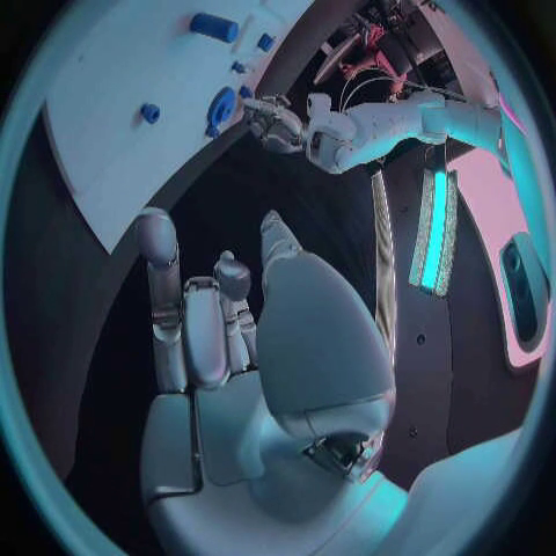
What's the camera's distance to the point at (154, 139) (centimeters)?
12 centimeters from the camera.
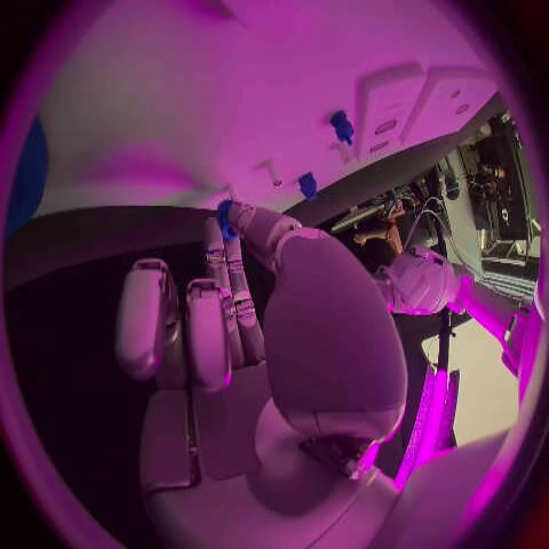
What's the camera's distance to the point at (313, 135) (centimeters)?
11 centimeters from the camera.
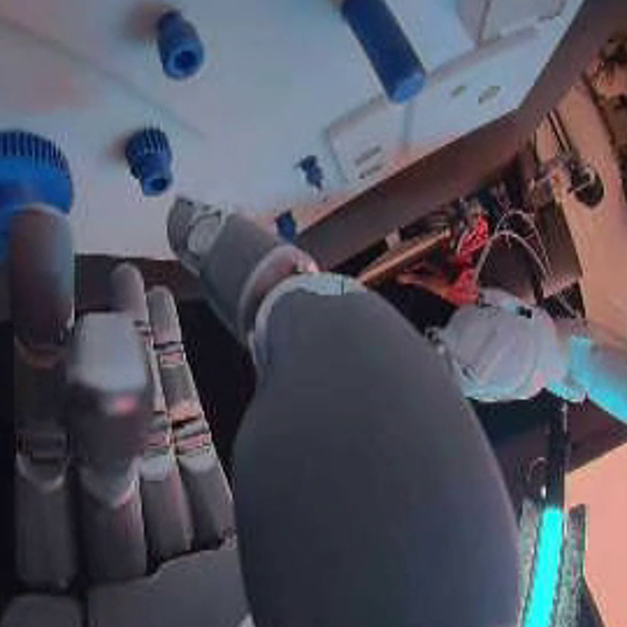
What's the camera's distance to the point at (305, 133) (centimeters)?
21 centimeters from the camera.
